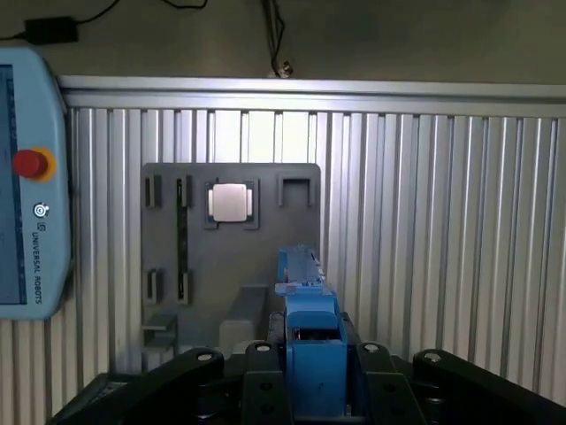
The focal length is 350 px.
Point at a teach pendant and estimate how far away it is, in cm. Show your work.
Location: (32, 178)
Opposite edges: (36, 52), (36, 320)
Span in pixels = 320 − 52 = 268 px
Real span ≈ 29.0 cm
Distance = focal length × real span / span in pixels = 350 × 29.0 / 268 = 37.9 cm
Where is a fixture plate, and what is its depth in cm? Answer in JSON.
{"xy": [231, 266], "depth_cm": 40.9}
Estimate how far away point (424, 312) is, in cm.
41.3
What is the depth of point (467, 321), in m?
0.409
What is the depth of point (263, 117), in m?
0.402
